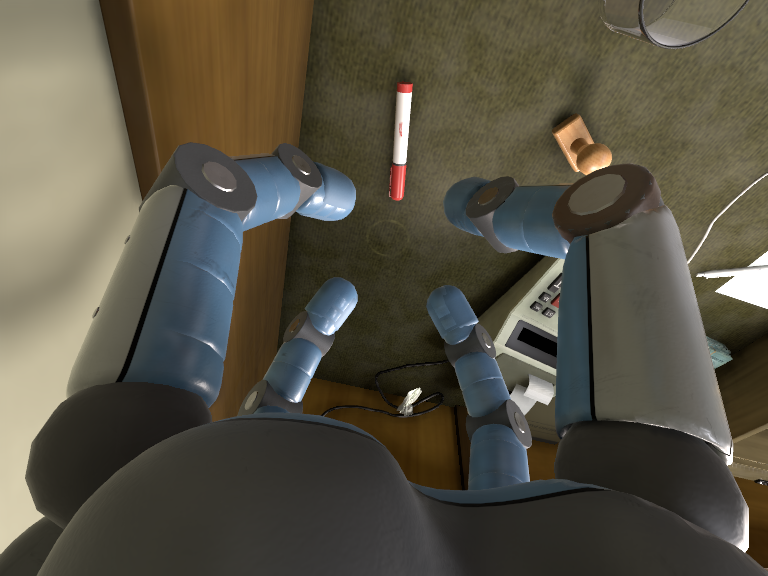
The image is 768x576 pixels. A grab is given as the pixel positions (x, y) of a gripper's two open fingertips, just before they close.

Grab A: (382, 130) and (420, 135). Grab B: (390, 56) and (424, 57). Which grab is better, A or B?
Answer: A

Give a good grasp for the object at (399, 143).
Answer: [[385, 143], [415, 145]]

